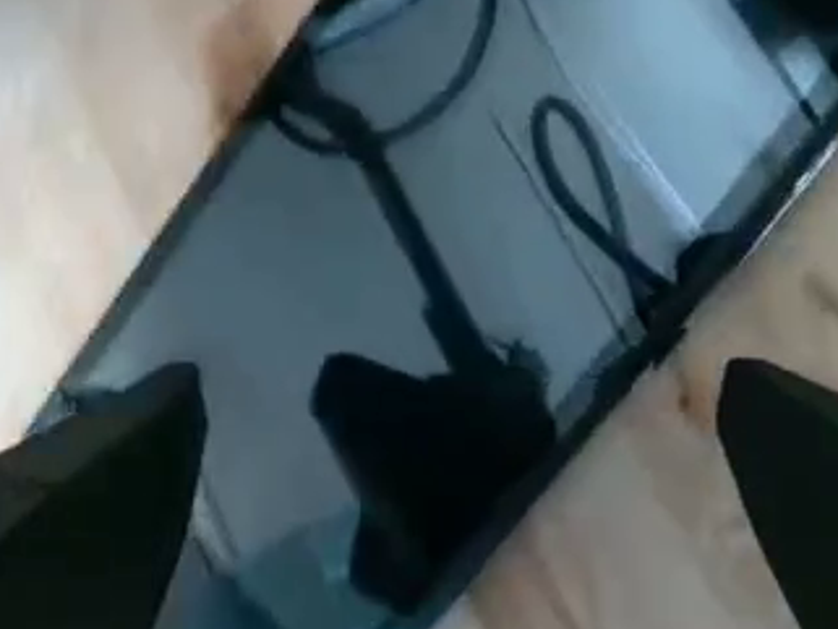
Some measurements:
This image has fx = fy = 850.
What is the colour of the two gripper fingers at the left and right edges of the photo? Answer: Black
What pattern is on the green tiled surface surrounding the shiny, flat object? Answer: The surrounding surface is not green tile; it is pale brown and resembles wood.
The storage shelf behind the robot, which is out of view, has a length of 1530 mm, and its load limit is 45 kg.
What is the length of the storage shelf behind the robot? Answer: The storage shelf has a length of 1530 mm.
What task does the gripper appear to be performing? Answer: The gripper appears to be positioned over a flat, reflective object, possibly in order to pick it up.
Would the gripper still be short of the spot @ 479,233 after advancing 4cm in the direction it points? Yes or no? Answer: No.
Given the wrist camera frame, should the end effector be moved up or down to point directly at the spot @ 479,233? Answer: Up.
